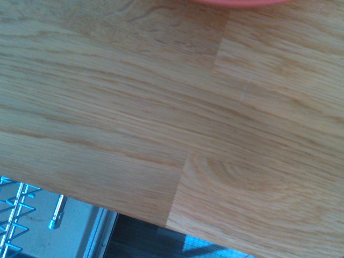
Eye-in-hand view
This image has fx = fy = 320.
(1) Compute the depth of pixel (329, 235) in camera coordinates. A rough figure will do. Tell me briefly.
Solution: The range from the camera to pixel (329, 235) is 19 cm.
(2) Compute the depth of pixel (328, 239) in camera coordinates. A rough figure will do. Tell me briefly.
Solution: The range from the camera to pixel (328, 239) is 19 cm.
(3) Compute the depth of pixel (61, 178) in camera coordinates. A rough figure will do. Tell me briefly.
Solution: The range from the camera to pixel (61, 178) is 19 cm.
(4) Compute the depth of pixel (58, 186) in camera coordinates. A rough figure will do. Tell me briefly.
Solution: The range from the camera to pixel (58, 186) is 19 cm.
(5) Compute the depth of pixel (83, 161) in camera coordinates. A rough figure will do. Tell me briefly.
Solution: The range from the camera to pixel (83, 161) is 19 cm.
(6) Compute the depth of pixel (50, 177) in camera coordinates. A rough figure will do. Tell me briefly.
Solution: The range from the camera to pixel (50, 177) is 19 cm.
